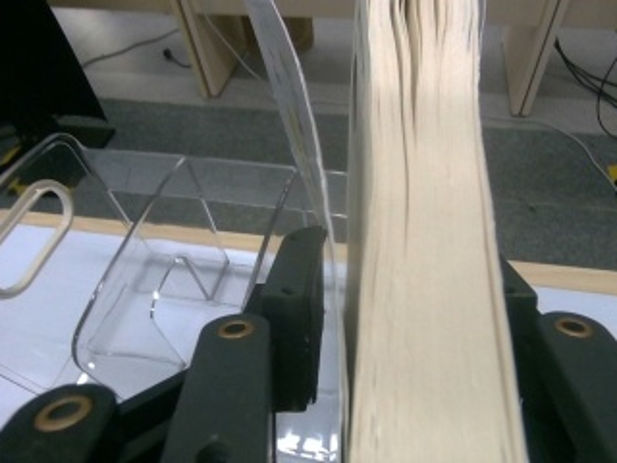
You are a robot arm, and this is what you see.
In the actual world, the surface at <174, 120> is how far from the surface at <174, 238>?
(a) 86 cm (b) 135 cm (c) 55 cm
b
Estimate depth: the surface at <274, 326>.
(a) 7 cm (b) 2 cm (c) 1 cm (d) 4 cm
a
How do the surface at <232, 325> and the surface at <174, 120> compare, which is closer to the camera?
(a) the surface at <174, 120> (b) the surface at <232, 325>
b
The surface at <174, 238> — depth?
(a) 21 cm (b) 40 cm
b
